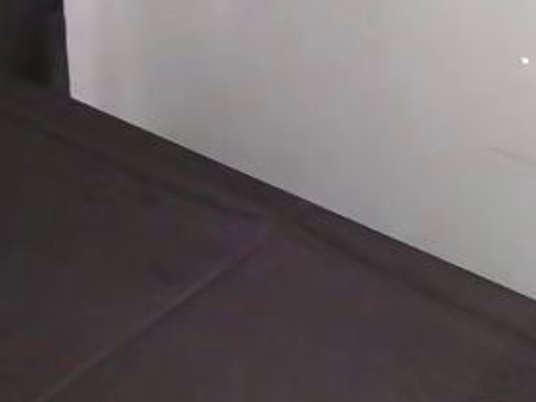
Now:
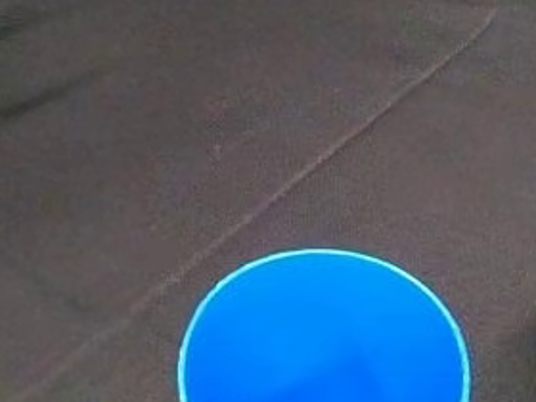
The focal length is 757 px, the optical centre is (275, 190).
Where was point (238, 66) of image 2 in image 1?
[0, 274]
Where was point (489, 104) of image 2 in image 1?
[234, 336]
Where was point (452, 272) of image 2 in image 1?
out of view
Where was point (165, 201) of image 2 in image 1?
out of view
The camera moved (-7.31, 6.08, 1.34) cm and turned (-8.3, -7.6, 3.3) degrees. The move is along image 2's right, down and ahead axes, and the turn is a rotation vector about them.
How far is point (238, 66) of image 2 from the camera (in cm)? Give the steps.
Match in image 1: (0, 274)
Lens distortion: small
With the camera's turn undone = (0, 274) rotated by (8.3, 7.6, -3.3) degrees = (112, 175)
Disparity in x = 112 − 238 = -126 px
Pixels from centre = 112 − 275 = -163 px
Depth = (focal length × move right − pixels from centre × move ahead) ÷ disparity = (757 × (-7.31) − (-163) × 1.34) ÷ (-126) = (-5533.67 − (-218.42)) ÷ (-126) = -5315.25 ÷ (-126) = 42.2 cm
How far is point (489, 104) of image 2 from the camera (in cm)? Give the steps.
Match in image 1: (234, 336)
Lens distortion: small
With the camera's turn undone = (234, 336) rotated by (8.3, 7.6, -3.3) degrees = (340, 224)
Disparity in x = 340 − 489 = -149 px
Pixels from centre = 340 − 275 = 65 px
Depth = (focal length × move right − pixels from centre × move ahead) ÷ disparity = (757 × (-7.31) − 65 × 1.34) ÷ (-149) = (-5533.67 − 87.1) ÷ (-149) = -5620.77 ÷ (-149) = 37.7 cm
